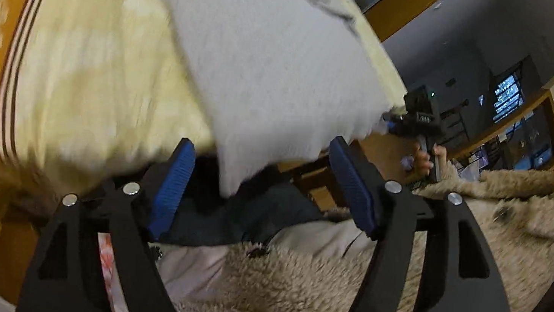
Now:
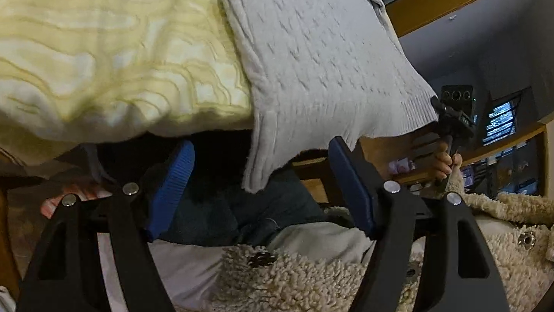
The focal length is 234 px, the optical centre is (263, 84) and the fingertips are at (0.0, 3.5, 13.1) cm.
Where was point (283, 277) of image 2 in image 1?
[275, 265]
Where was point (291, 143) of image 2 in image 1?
[249, 158]
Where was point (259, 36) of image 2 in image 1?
[216, 89]
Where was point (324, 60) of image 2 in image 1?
[280, 90]
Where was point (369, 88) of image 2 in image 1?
[330, 102]
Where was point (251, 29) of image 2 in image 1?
[209, 85]
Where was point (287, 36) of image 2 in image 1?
[243, 81]
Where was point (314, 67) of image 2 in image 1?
[269, 98]
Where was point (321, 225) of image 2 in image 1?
[313, 224]
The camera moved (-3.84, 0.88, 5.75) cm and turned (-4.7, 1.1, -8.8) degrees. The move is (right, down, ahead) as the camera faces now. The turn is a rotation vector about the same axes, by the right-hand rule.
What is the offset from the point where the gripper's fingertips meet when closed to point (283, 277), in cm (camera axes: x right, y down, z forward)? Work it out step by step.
In image 1: (275, 265)
Lens distortion: too large to triangulate
Depth ~ 14.1 cm
Right of the camera ~ 1.7 cm
Down from the camera ~ 15.7 cm
Offset = (right, down, depth) - fingertips = (1.7, 15.7, 14.1) - (0.0, 3.5, 13.1) = (1.7, 12.2, 1.0) cm
Would the fingertips close on that exact spot? no
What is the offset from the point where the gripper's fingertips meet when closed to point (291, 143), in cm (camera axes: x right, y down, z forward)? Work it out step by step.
In image 1: (249, 158)
Lens distortion: small
Corrected for the turn = (249, 158) rotated by (4.7, -1.1, 8.8) degrees = (235, 134)
Disparity in x = 235 - 291 = -56 px
Pixels from centre = 235 - 263 = -28 px
Depth = (focal length * move right - pixels from centre * move ahead) / disparity = (234 * (-3.84) - (-28) * 5.75) / (-56) = (-898.56 - (-161)) / (-56) = -737.56 / (-56) = 13.2 cm
Right of the camera = (x - centre x) * depth / focal length = (291 - 263) * 13.2 / 234 = 1.6 cm
Down from the camera = (y - centre y) * depth / focal length = (143 - 84) * 13.2 / 234 = 3.3 cm
Offset = (right, down, depth) - fingertips = (1.6, 3.3, 13.2) - (0.0, 3.5, 13.1) = (1.6, -0.2, 0.1) cm
Would the fingertips close on that exact spot? yes
